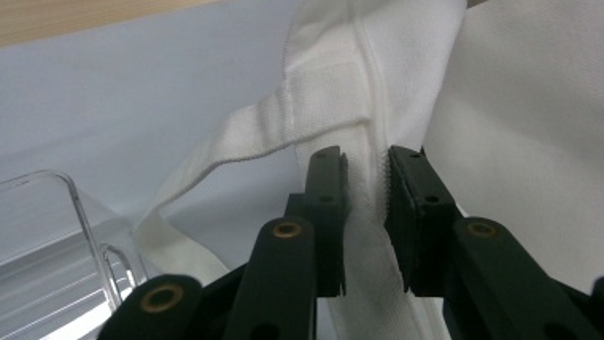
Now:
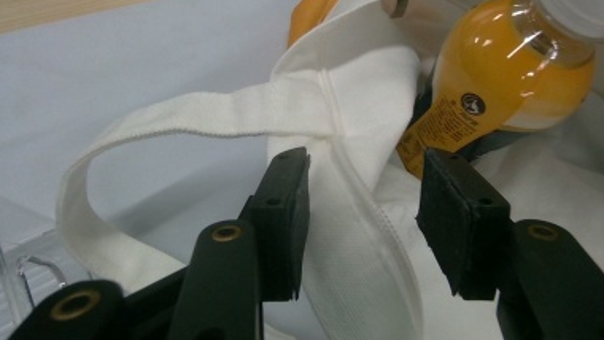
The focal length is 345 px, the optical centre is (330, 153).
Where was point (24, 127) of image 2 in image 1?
[80, 124]
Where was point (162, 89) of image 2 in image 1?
[204, 92]
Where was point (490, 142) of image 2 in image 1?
moved
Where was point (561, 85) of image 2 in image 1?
moved
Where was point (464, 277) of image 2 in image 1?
on the gripper
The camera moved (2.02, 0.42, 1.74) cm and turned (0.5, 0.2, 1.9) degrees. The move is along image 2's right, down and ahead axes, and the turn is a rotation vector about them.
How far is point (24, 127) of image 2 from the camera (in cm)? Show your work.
In image 1: (80, 124)
Lens distortion: small
Corrected for the turn = (80, 124) rotated by (-0.5, -0.2, -1.9) degrees = (78, 135)
Parallax in x = 78 - 24 = 54 px
Pixels from centre = 78 - 330 = -252 px
Depth = (focal length * move right - pixels from centre * move ahead) / parallax = (345 * 2.02 - (-252) * 1.74) / 54 = (696.9 - (-438.48)) / 54 = 1135.38 / 54 = 21.0 cm
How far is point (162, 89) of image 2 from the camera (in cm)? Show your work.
In image 1: (204, 92)
Lens distortion: small
Corrected for the turn = (204, 92) rotated by (-0.5, -0.2, -1.9) degrees = (201, 99)
Parallax in x = 201 - 162 = 39 px
Pixels from centre = 201 - 330 = -129 px
Depth = (focal length * move right - pixels from centre * move ahead) / parallax = (345 * 2.02 - (-129) * 1.74) / 39 = (696.9 - (-224.46)) / 39 = 921.36 / 39 = 23.6 cm
